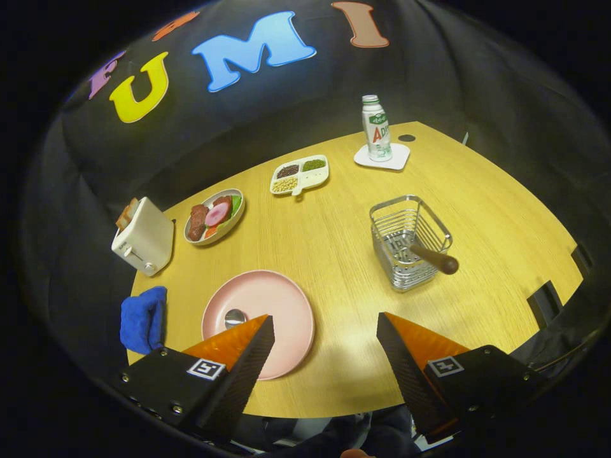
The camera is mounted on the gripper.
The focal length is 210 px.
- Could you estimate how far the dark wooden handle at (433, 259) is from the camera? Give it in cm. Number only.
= 13.5
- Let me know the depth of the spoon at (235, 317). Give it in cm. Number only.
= 28.4
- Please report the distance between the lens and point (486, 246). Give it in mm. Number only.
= 234
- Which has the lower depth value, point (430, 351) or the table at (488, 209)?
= point (430, 351)
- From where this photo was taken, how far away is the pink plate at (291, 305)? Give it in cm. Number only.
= 27.6
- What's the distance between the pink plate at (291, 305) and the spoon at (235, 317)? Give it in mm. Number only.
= 96
